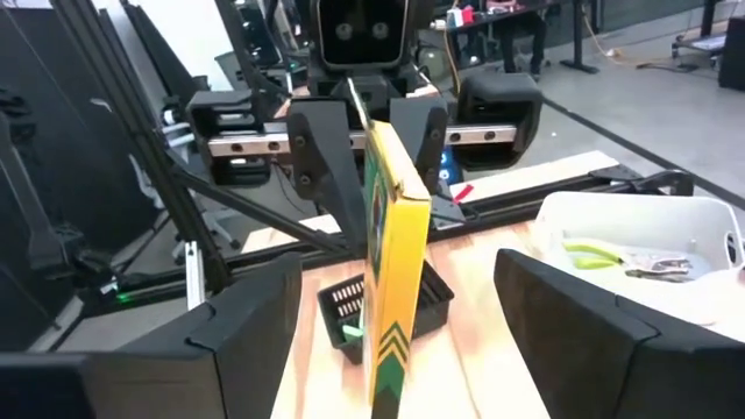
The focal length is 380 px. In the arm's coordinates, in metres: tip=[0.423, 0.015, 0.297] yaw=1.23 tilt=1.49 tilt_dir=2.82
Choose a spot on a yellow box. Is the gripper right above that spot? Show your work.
Yellow box: pixel (397, 196)
Going straight down, the gripper lands at: (407, 273)
Offset right in the picture ≈ 0.004 m
Offset up in the picture ≈ -0.009 m, after correcting for the viewing angle (in raw pixels, the point is above the landing spot)
Picture right, in the arm's axes = (cos(yaw), sin(yaw)) = (cos(1.23), sin(1.23)) = (0.334, 0.942)
Picture up, in the arm's axes = (-sin(yaw), cos(yaw)) = (-0.942, 0.334)
Move = offset right × picture right + offset up × picture up = 0.004 × (0.334, 0.942) + (-0.009) × (-0.942, 0.334) = (0.010, 0.001) m
Target = tip + move = (0.423, 0.015) + (0.010, 0.001) = (0.433, 0.016) m
Length of the move = √(0.010² + 0.001²) = 0.010 m
Lined up (within 0.02 m)? 0.010 < 0.02, so yes
